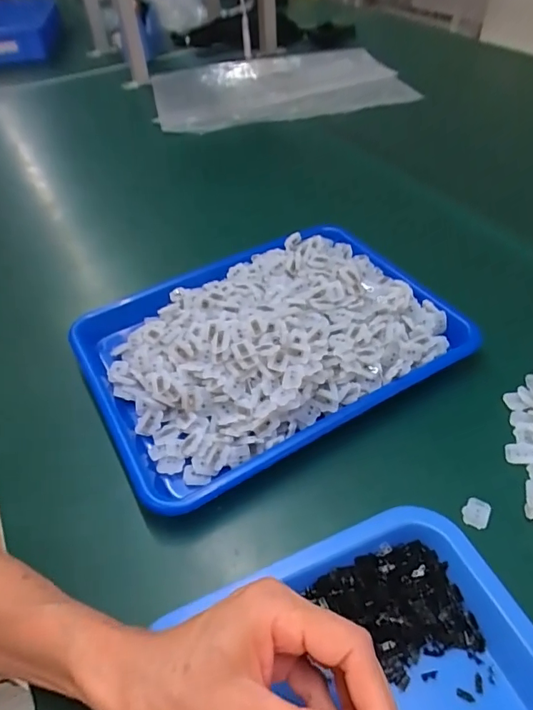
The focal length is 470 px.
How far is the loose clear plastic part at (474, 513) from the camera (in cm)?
34.5
